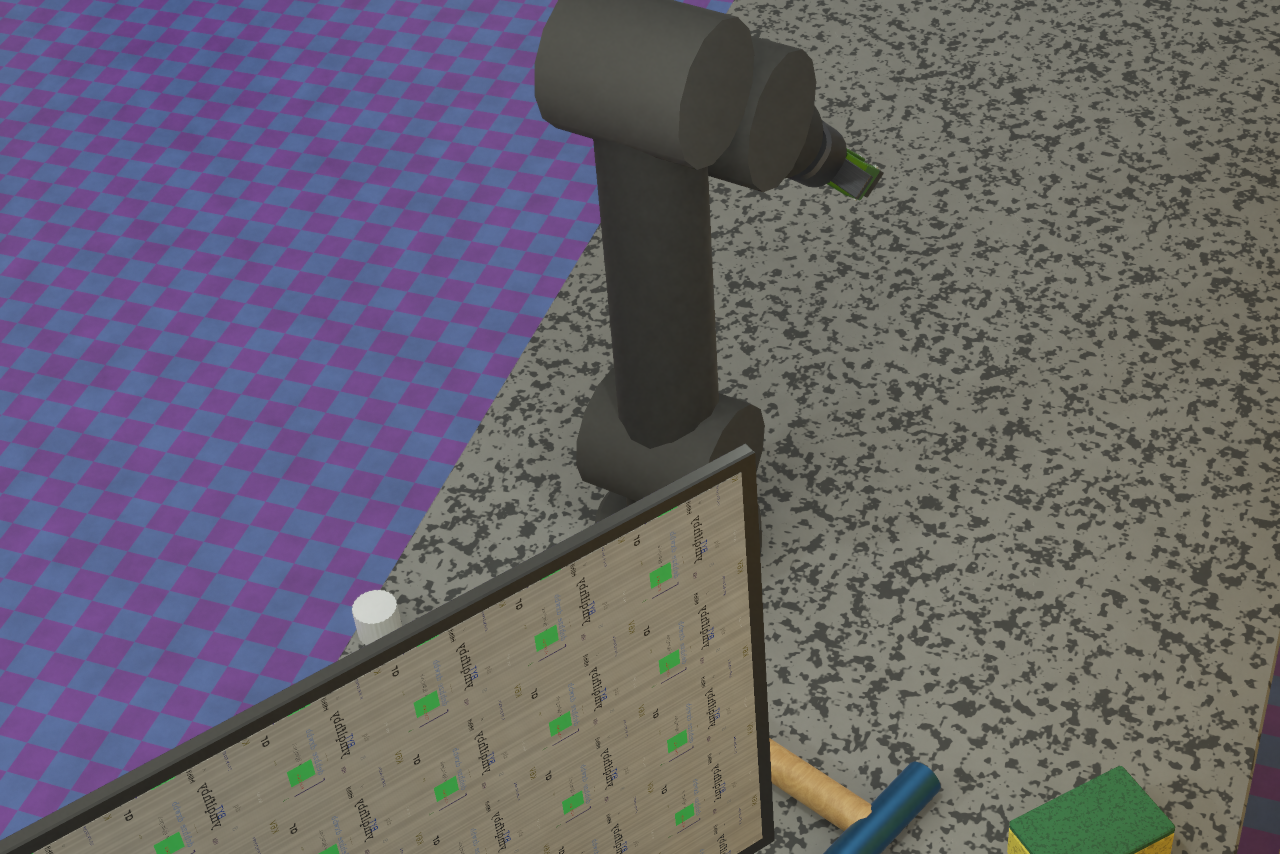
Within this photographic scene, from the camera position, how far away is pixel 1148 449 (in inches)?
64.91

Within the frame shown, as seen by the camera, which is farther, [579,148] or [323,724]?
[579,148]

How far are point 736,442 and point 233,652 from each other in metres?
1.134

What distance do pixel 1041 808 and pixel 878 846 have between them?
10.9cm

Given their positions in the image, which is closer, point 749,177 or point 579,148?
point 749,177

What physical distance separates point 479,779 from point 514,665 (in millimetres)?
73

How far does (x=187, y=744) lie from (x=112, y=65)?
2653mm

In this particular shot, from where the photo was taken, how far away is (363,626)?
1546mm

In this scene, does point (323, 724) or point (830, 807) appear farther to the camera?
point (830, 807)

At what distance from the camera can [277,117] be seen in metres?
3.244

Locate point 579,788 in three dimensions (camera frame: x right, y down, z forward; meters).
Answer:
(-0.032, 0.190, 1.099)

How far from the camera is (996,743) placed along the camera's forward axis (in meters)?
1.455

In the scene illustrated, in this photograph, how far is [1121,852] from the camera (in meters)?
1.343

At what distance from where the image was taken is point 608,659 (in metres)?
1.049

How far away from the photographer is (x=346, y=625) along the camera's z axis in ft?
8.136

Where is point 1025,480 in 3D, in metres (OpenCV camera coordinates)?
(0.301, 0.042, 1.634)

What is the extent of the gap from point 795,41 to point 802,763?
0.909m

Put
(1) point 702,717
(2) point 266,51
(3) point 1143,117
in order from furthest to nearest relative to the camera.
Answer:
(2) point 266,51 > (3) point 1143,117 > (1) point 702,717

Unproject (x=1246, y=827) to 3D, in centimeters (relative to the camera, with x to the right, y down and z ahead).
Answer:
(63.3, 41.8, 218.5)

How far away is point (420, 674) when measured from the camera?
97.2 cm

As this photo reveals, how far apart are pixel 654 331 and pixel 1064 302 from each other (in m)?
0.511

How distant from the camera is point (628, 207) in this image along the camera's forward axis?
1.346 meters

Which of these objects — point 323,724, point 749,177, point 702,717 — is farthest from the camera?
point 749,177
